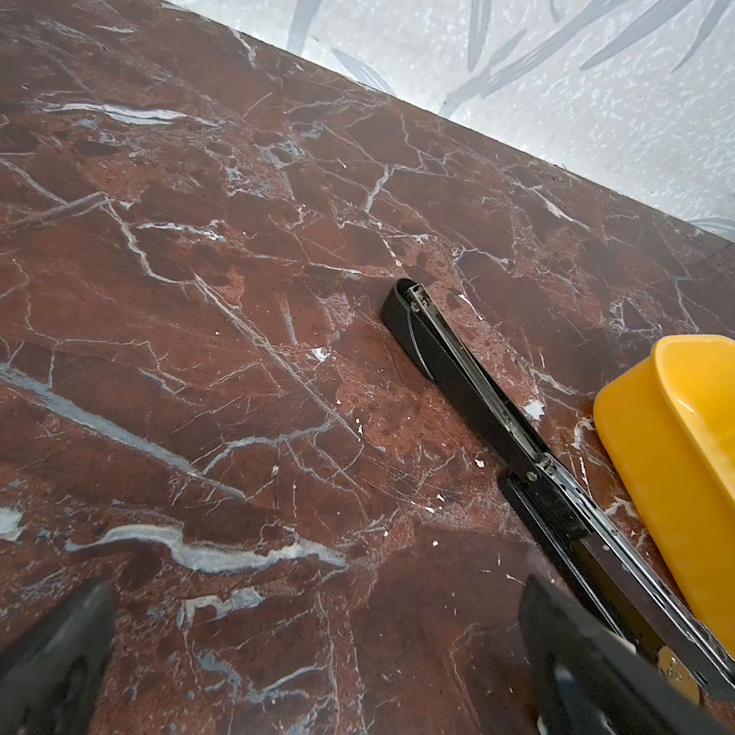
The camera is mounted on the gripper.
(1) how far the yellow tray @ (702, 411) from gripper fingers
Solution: 44 cm
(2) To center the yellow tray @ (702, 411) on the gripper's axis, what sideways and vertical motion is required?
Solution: right 35 cm and down 11 cm
